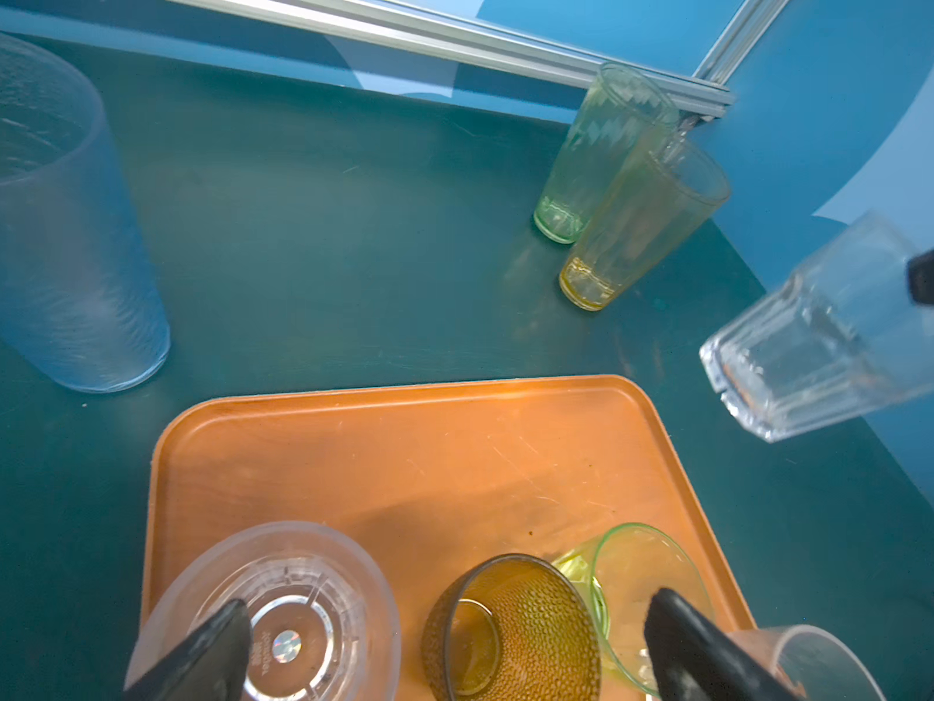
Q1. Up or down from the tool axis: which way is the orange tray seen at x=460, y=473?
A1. down

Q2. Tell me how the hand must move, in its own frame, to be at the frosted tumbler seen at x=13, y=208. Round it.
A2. left 0.14 metres / up 0.08 metres / forward 0.08 metres

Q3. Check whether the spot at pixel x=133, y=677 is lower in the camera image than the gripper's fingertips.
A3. yes

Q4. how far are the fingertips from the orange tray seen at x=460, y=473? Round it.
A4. 0.18 metres

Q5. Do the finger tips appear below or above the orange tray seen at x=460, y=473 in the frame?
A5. below

